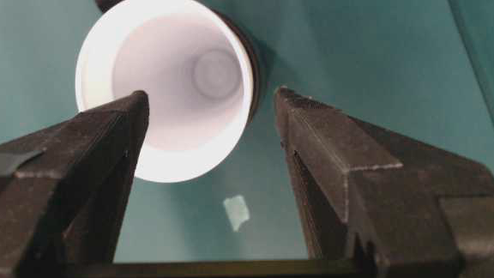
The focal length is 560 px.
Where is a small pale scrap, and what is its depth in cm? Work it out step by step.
Position in the image: (237, 212)
Edges: (232, 197), (241, 223)
Span in pixels = sqrt((241 - 232)**2 + (223 - 197)**2) = 28 px
Physical span ~ 1.6 cm
Distance = focal length * physical span / span in pixels = 560 * 1.6 / 28 = 32.0 cm
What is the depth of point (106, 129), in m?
0.125
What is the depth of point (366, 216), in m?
0.085
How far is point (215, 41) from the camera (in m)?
0.304
